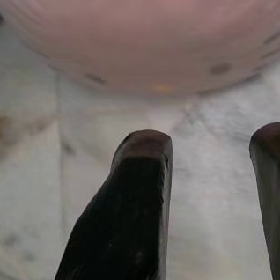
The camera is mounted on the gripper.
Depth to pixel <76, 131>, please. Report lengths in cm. 70.6 centimeters
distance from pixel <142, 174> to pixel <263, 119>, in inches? 22.5 inches
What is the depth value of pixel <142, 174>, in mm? 73 millimeters
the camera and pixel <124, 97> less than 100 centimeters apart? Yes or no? yes
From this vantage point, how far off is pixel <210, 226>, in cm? 63.7 centimeters
